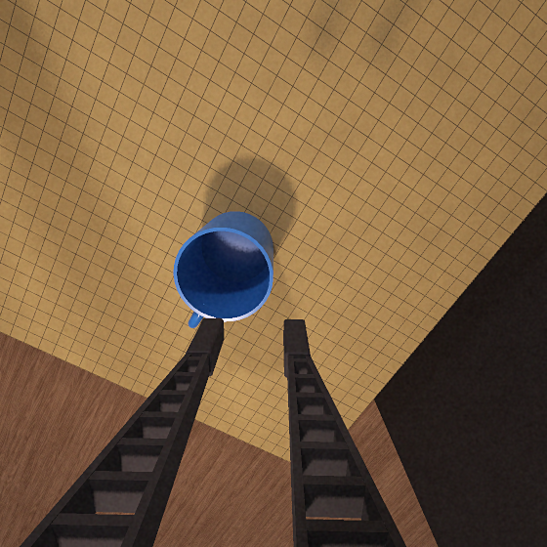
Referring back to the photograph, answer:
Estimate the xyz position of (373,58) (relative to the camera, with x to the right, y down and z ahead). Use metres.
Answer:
(0.098, -0.211, 0.308)

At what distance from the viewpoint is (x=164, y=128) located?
328 mm

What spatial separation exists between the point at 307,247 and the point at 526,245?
54.4 centimetres

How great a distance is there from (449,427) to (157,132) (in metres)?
0.678

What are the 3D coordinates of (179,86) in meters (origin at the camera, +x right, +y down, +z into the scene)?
(-0.095, -0.188, 0.316)

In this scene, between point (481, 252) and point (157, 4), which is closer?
point (157, 4)

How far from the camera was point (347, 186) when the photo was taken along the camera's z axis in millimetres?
346

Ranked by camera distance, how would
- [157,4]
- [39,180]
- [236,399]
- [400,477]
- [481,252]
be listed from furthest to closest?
[400,477]
[236,399]
[481,252]
[39,180]
[157,4]

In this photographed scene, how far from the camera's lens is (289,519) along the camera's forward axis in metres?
1.613

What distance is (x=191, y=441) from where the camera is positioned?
57.10 inches

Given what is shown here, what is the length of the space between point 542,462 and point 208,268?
20.76 inches

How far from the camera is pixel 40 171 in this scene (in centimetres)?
34.2

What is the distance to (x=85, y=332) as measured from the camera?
0.404 metres

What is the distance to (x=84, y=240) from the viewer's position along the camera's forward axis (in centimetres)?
36.6

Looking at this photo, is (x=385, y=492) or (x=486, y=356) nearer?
(x=486, y=356)

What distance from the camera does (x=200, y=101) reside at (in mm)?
320

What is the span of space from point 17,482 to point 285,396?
1876 mm

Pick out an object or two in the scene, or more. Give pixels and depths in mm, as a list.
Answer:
- mug (226, 268): 372 mm
